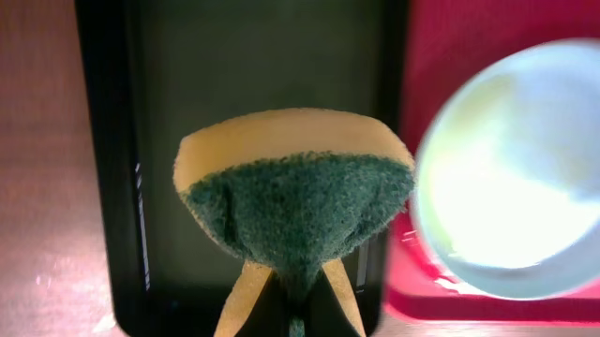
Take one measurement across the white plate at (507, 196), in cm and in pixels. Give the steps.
Real size ~ 18.3 cm
Edge pixels: (505, 58), (505, 297)
Apparent size = 297 - 58 = 239 px
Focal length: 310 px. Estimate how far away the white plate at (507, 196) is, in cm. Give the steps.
Distance from the camera = focal length * real size / apparent size = 310 * 18.3 / 239 = 23.7 cm
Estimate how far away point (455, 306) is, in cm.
25.4
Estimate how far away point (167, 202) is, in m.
0.231
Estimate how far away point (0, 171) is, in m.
0.228
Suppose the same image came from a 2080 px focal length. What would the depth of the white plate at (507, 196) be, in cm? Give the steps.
Distance from the camera = focal length * real size / apparent size = 2080 * 18.3 / 239 = 159.3 cm
